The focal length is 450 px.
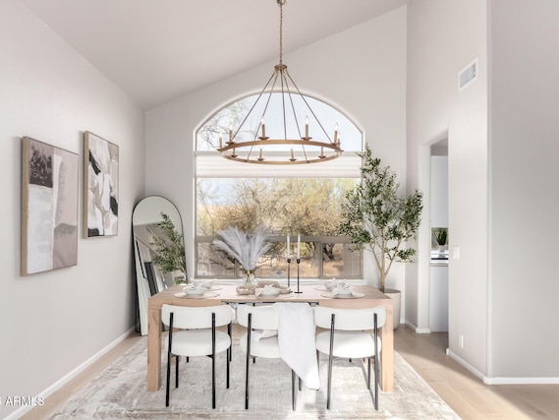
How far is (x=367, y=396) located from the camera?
335 cm

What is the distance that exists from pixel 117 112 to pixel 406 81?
3.70m

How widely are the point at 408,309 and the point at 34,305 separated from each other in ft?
14.2

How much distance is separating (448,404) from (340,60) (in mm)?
4479

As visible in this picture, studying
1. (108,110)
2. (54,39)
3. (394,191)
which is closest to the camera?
(54,39)

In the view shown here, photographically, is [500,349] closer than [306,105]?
Yes

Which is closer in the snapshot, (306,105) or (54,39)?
(54,39)

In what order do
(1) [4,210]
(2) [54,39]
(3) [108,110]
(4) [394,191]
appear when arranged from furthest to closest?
1. (4) [394,191]
2. (3) [108,110]
3. (2) [54,39]
4. (1) [4,210]

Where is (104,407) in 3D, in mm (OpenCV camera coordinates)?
(-1217, 1376, 3151)

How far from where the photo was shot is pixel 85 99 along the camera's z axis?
4085 millimetres

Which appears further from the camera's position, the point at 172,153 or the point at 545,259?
the point at 172,153

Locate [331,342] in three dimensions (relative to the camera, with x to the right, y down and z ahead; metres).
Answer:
(0.37, 0.94, 3.18)

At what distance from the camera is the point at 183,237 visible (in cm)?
601

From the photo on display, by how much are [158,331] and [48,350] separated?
0.80 meters

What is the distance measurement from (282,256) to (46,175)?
3384mm

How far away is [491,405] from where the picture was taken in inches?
125

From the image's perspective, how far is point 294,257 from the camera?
6.00 metres

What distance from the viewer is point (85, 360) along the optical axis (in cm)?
407

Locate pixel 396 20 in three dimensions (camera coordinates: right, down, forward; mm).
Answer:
(1579, -2559, 6023)

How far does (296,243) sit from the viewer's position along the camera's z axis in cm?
598

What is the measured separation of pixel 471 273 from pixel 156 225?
147 inches

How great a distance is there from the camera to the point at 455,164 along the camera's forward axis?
14.2ft

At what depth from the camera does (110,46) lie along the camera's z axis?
4.00m
